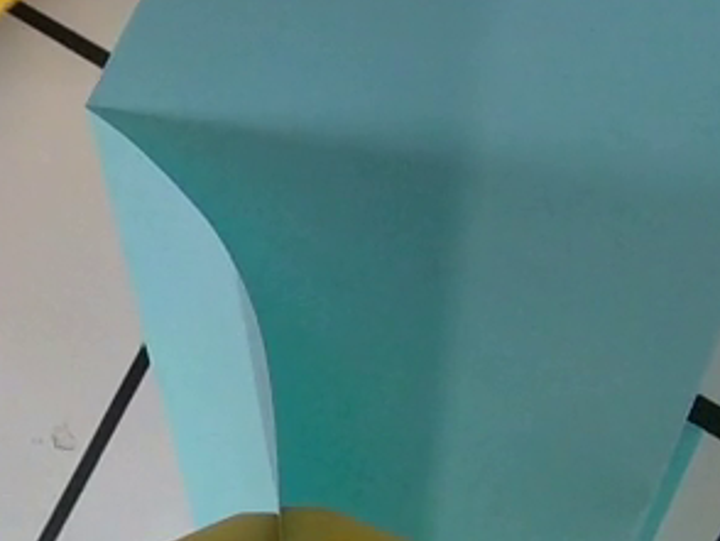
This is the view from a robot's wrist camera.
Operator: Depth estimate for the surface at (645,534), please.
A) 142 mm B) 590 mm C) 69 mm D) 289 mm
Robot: A
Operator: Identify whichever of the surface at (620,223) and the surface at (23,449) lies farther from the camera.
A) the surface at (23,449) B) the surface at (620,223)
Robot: A
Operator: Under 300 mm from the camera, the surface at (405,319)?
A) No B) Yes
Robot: B
